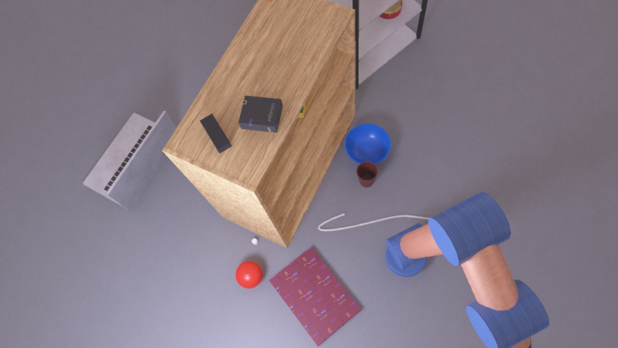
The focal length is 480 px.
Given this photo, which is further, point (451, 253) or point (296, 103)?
point (296, 103)

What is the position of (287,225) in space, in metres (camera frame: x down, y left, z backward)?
(0.159, 0.067, -1.497)

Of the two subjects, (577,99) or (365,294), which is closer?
(365,294)

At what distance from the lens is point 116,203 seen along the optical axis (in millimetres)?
1576

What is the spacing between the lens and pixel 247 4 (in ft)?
6.03

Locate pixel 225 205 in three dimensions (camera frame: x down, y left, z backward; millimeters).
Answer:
(85, 227, -1307)

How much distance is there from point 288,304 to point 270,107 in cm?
63.7

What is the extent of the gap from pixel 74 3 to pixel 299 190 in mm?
1295

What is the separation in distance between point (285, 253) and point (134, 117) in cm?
72.7

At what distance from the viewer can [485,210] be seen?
2.563 ft

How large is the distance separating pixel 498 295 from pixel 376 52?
1.10 metres

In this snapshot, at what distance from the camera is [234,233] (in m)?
1.51

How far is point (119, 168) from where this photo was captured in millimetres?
1618

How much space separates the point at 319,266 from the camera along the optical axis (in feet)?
4.70

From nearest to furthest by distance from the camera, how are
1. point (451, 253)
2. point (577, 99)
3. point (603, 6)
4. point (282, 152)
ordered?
point (451, 253) < point (282, 152) < point (577, 99) < point (603, 6)

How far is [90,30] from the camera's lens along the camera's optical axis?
1863 mm

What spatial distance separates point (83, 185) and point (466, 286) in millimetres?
1264

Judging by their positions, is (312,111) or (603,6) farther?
(603,6)

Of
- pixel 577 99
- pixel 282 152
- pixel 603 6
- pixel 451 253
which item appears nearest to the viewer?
pixel 451 253

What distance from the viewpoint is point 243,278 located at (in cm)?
138.6

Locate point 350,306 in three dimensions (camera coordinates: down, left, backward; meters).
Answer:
(0.378, -0.117, -1.383)

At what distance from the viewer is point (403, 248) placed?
1230 mm

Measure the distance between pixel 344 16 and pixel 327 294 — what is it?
767mm
